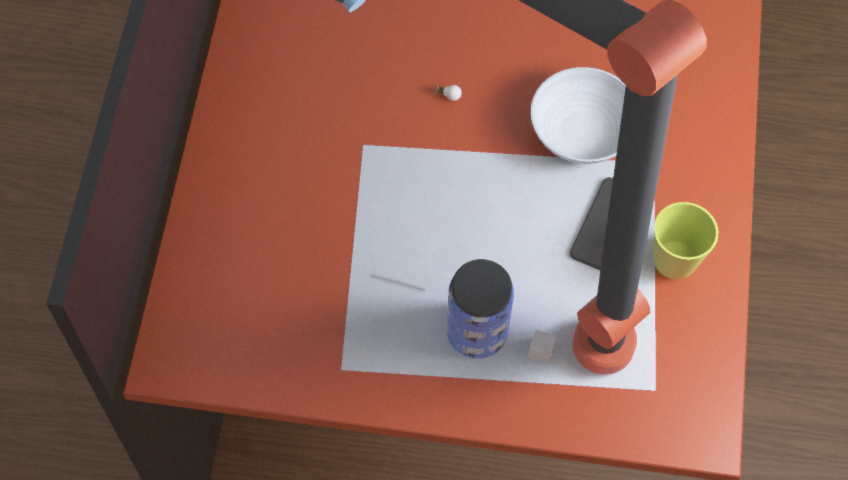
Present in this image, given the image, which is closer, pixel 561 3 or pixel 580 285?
pixel 561 3

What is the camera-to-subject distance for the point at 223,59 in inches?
88.47

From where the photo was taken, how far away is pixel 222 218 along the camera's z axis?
83.62 inches

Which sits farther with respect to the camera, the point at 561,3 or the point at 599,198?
the point at 599,198

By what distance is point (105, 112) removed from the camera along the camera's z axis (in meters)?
1.844

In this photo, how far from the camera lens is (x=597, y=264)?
2087 mm

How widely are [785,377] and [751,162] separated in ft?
2.956

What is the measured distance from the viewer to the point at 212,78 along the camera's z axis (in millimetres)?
2231

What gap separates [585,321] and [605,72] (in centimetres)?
43.9

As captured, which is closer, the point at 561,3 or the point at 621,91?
the point at 561,3

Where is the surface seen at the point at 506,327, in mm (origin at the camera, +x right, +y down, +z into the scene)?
(112, 118, 1976)

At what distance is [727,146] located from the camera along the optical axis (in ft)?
7.173

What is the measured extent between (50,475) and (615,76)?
1.400m

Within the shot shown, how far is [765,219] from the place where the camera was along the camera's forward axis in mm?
3109

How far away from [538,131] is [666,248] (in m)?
0.254

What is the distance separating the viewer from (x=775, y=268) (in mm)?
3057

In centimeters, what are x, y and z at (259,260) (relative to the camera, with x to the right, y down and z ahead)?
(-23.6, 2.9, 209.4)
